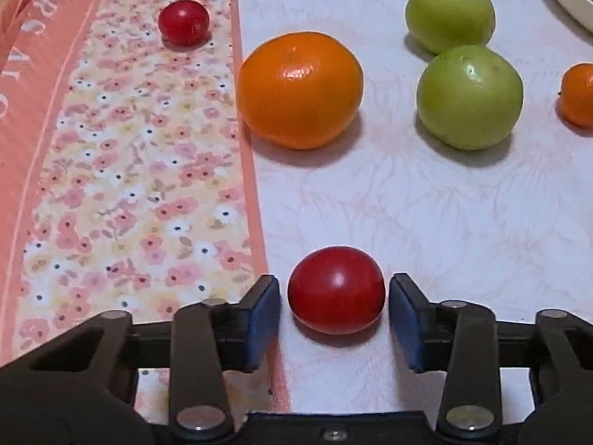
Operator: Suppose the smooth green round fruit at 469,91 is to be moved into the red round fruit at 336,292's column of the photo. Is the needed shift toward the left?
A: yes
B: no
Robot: A
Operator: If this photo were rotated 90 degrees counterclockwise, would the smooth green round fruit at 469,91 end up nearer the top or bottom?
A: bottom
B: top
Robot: B
